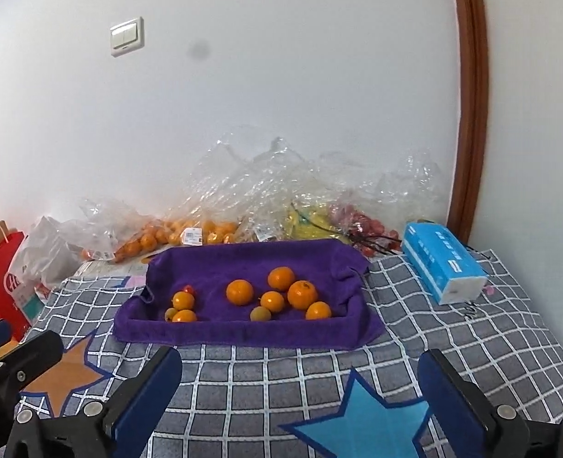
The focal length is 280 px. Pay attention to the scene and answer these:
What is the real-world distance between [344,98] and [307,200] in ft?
0.817

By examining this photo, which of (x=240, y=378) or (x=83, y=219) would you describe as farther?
(x=83, y=219)

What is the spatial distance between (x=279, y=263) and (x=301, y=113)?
0.328 meters

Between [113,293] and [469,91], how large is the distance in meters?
0.881

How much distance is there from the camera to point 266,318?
370 mm

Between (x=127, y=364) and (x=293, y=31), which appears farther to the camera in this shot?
(x=293, y=31)

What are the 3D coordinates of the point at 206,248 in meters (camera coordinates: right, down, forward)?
(-0.142, 0.034, 0.524)

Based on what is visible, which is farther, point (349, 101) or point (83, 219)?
point (349, 101)

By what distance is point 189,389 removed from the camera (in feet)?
0.935

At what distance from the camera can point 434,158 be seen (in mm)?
617

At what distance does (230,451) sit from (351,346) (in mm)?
195

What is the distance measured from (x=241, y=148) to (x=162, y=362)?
1.883 ft

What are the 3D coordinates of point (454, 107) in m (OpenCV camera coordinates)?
(0.412, -0.317, 0.559)

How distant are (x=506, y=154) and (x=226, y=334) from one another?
64.8 cm

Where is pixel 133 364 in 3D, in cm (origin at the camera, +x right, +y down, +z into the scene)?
(-20.9, 17.8, 32.0)

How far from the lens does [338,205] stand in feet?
1.738

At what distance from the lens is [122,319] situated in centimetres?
35.5

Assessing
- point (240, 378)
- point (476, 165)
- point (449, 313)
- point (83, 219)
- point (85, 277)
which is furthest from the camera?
point (476, 165)

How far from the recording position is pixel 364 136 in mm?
601

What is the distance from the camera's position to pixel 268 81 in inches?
21.74

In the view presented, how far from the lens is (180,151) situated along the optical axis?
2.005ft

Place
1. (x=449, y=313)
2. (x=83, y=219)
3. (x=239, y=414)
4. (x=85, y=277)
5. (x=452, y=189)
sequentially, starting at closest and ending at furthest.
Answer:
(x=239, y=414) → (x=449, y=313) → (x=83, y=219) → (x=85, y=277) → (x=452, y=189)

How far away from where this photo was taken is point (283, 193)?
560mm
